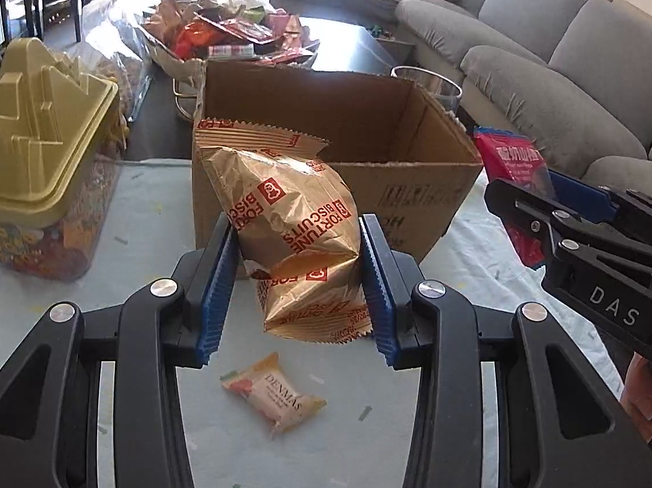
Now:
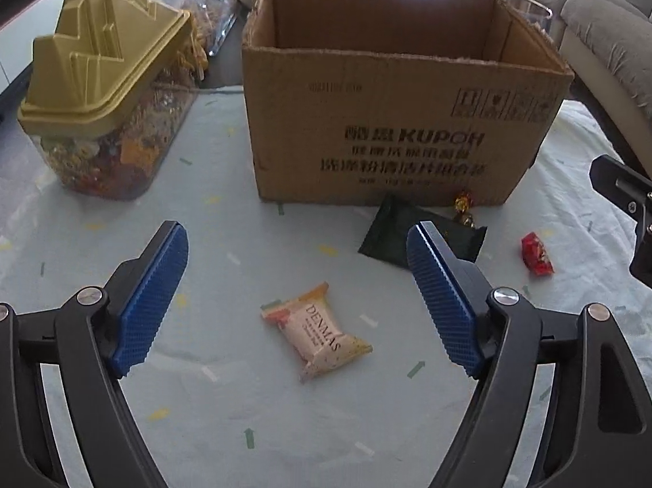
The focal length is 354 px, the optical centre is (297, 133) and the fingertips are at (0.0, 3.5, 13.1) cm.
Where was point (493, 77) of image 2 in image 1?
[416, 175]
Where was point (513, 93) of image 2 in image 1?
[431, 186]
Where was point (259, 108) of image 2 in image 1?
[204, 204]
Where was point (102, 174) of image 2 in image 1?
[43, 255]
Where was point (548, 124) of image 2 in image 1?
[460, 203]
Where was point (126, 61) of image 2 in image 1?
[65, 144]
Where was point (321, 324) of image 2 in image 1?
[282, 389]
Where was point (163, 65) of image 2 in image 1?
[97, 144]
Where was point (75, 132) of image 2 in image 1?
[20, 220]
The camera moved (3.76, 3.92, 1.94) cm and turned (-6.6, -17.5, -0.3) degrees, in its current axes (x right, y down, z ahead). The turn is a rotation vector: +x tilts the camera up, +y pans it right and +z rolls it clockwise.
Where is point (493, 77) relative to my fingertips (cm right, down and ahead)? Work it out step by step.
In image 1: (416, 175)
Lens distortion: too large to triangulate
Depth ≈ 19.4 cm
Right of the camera ≈ 12.2 cm
Down from the camera ≈ -3.5 cm
From the fingertips = (right, down, depth) − fingertips = (12.2, -3.5, 19.4) − (0.0, 3.5, 13.1) = (12.2, -7.0, 6.3) cm
Is that point where the fingertips would close? no
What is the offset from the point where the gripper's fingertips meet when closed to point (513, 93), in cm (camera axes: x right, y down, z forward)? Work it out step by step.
In image 1: (431, 186)
Lens distortion: too large to triangulate
Depth ≈ 19.9 cm
Right of the camera ≈ 14.1 cm
Down from the camera ≈ -2.6 cm
From the fingertips = (right, down, depth) − fingertips = (14.1, -2.6, 19.9) − (0.0, 3.5, 13.1) = (14.1, -6.1, 6.8) cm
Is that point where the fingertips would close? no
